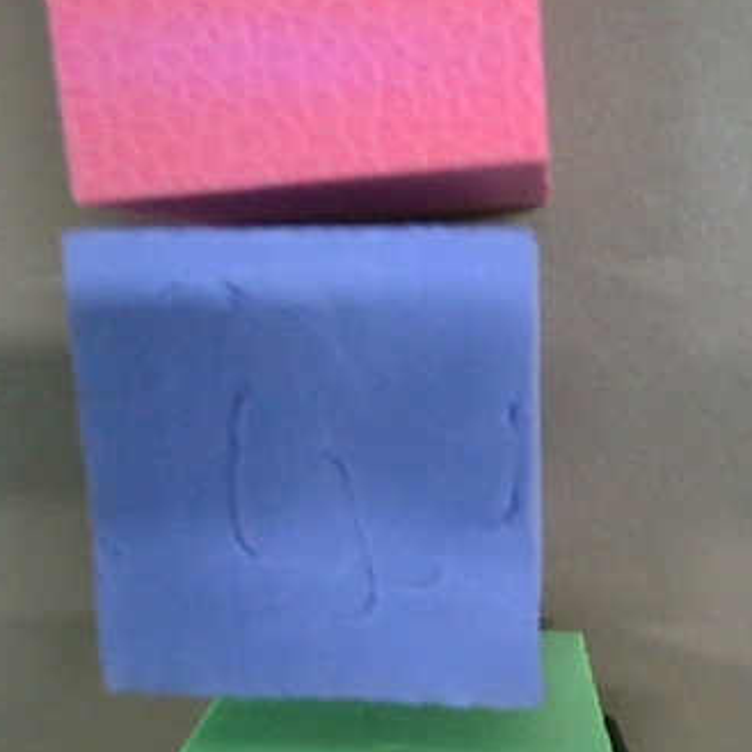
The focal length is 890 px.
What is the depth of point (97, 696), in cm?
18.6
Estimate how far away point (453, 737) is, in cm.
12.4
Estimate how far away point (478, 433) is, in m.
0.104
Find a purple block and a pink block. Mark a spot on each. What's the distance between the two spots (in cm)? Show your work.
Purple block: at (309, 403), depth ≈ 10.6 cm
Pink block: at (284, 49), depth ≈ 10.3 cm
Difference in the image plane ≈ 4.1 cm
Depth difference = 10.6 − 10.3 = 0.3 cm
Distance = √(difference in the image plane² + depth difference²) = √(4.1² + 0.3²) = 4.1 cm
